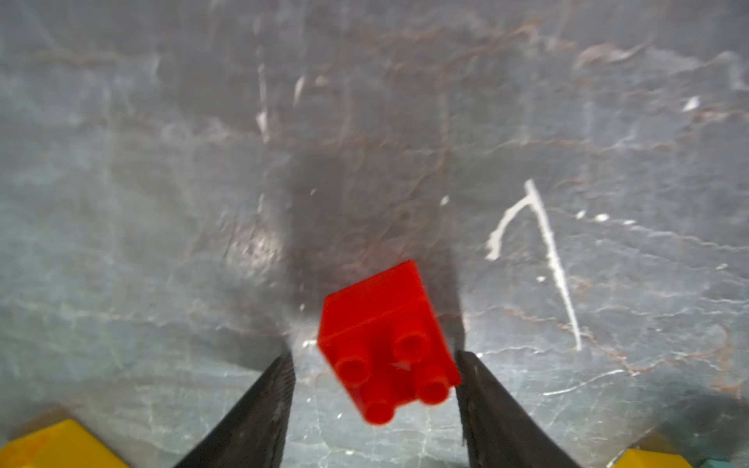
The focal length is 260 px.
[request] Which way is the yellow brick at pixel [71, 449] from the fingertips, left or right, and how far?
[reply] left: 11.1 centimetres
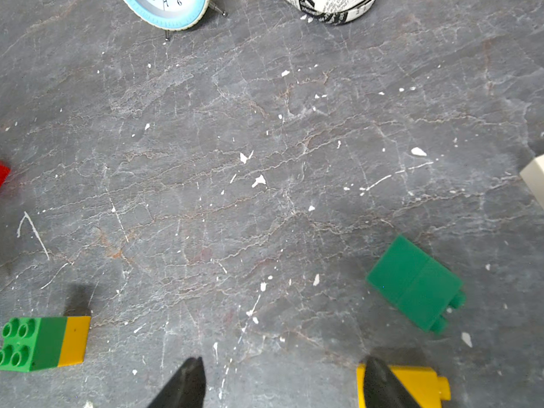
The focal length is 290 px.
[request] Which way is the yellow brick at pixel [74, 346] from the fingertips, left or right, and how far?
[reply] left: 15.9 centimetres
